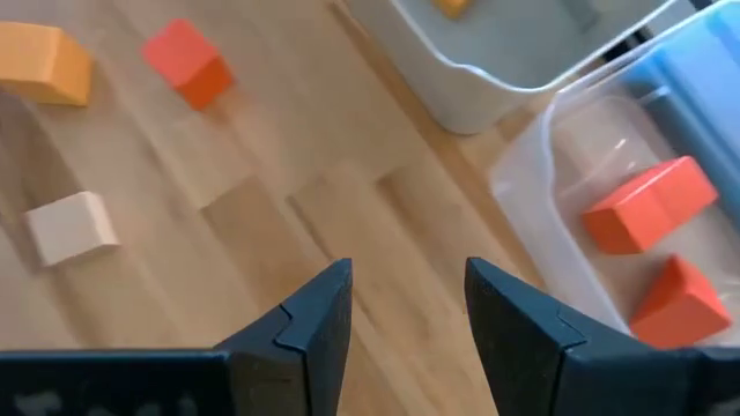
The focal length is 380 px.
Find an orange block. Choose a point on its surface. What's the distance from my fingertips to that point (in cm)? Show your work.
Where the fingertips would meet: pixel (413, 273), depth: about 10.9 cm
Orange block: pixel (180, 53), depth: about 19.4 cm
Forward = object depth - fingertip depth = 19.4 - 10.9 = 8.5 cm
Right of the fingertips: about -11.3 cm
Down from the fingertips: about -9.9 cm
Straight-line distance = sqrt(forward^2 + right^2 + down^2) = sqrt(8.5^2 + (-11.3)^2 + (-9.9)^2) = 17.3 cm
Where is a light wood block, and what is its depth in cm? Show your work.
Location: (71, 223)
Opposite edges: (61, 199), (81, 254)
Apparent size = sqrt((81 - 61)^2 + (254 - 199)^2) = 59 px
Physical size: about 3.1 cm
Depth = focal length * physical size / apparent size = 380 * 3.1 / 59 = 20.0 cm
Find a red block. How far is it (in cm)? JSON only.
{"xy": [666, 195], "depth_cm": 20.8}
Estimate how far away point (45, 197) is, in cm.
20.4
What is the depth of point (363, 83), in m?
0.232
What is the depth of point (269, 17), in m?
0.233
